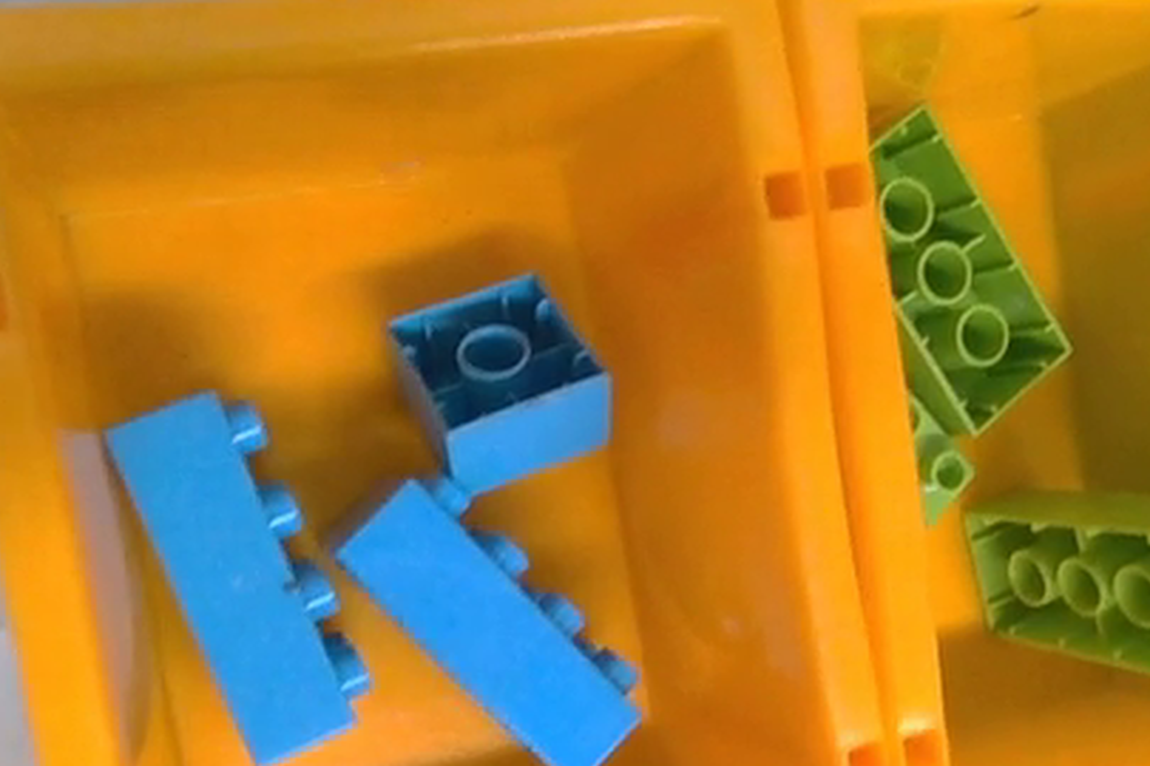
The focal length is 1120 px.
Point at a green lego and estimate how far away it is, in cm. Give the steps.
Location: (1140, 583)
Endpoints: (1121, 666), (1130, 496)
Size in pixels = √((1130 - 1121)² + (666 - 496)²) = 170 px
True size ≈ 3.5 cm
Depth = focal length · true size / size in pixels = 1120 · 3.5 / 170 = 23.1 cm
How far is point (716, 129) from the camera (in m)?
0.17
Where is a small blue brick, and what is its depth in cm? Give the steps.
Location: (504, 639)
Endpoints: (378, 504), (613, 747)
Size in pixels = √((613 - 378)² + (747 - 504)²) = 338 px
True size ≈ 6.3 cm
Depth = focal length · true size / size in pixels = 1120 · 6.3 / 338 = 20.9 cm
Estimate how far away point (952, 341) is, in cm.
23.5
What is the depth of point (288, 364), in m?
0.22
